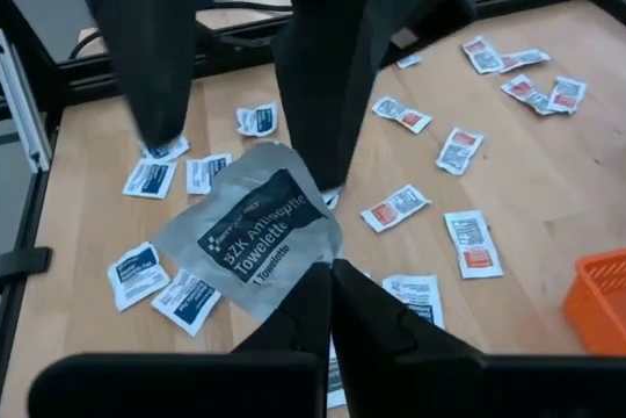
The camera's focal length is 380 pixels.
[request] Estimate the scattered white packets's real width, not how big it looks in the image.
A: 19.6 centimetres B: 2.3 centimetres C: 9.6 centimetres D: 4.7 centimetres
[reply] D: 4.7 centimetres
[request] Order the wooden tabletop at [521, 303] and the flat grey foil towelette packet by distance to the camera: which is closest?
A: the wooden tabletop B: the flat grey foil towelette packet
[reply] B: the flat grey foil towelette packet
